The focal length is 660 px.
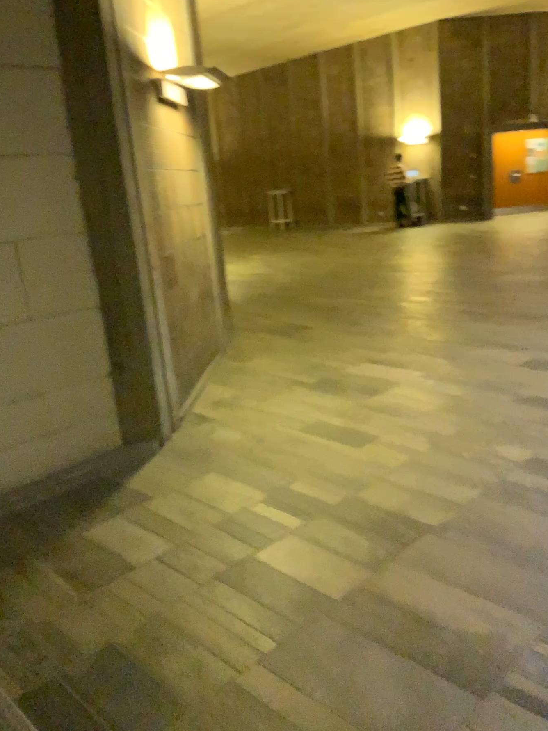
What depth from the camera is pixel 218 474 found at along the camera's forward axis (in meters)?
3.43

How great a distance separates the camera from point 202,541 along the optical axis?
2.78 meters

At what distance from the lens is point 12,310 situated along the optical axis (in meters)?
3.25

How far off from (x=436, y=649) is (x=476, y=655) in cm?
12

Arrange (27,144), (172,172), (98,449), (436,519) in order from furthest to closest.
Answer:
(172,172)
(98,449)
(27,144)
(436,519)

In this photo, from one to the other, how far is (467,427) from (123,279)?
209 centimetres

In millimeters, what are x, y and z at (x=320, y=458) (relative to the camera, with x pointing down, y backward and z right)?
(495, -3517, 244)

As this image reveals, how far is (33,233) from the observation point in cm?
327

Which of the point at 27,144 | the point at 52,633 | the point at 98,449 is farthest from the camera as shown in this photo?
the point at 98,449

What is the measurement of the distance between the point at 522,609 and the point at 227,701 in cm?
102

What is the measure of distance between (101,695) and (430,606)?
1095 millimetres

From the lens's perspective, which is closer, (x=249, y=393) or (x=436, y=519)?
(x=436, y=519)

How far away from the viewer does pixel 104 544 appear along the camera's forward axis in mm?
2824

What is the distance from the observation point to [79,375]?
11.7 feet

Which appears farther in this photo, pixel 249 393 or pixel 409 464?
pixel 249 393

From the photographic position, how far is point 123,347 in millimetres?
3676

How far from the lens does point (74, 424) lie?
3.58 metres

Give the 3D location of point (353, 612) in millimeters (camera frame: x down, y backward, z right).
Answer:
(839, -2248, 271)

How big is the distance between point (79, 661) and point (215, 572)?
1.98 feet

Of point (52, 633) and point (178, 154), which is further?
point (178, 154)

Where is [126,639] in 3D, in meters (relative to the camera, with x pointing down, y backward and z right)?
(0.91, -2.19, -0.49)

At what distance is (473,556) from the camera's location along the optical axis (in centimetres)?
251

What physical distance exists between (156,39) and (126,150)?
87 cm
